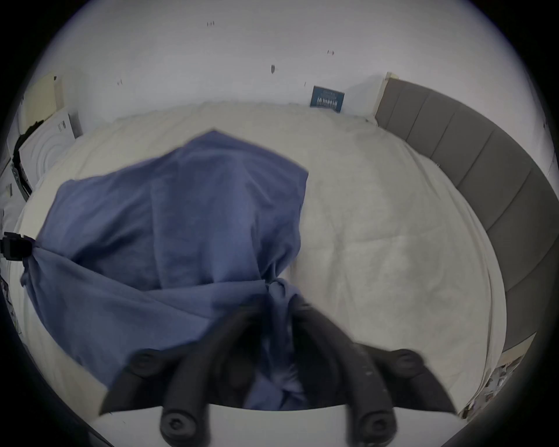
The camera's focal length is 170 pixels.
I'm checking: the spot at pixel (351, 185) further than 0.6 meters from the camera? Yes or no? Answer: no
Which one's nearer, the spot at pixel (262, 169) or the spot at pixel (192, 242)? Tell me briefly. Answer: Should be the spot at pixel (192, 242).
whether the spot at pixel (272, 214) is farther from the viewer than the spot at pixel (361, 140)
Yes or no? Answer: no
Which is nearer to the camera, would you say: the spot at pixel (172, 117) or the spot at pixel (253, 78)? Tell me briefly. Answer: The spot at pixel (172, 117), by the look of it.
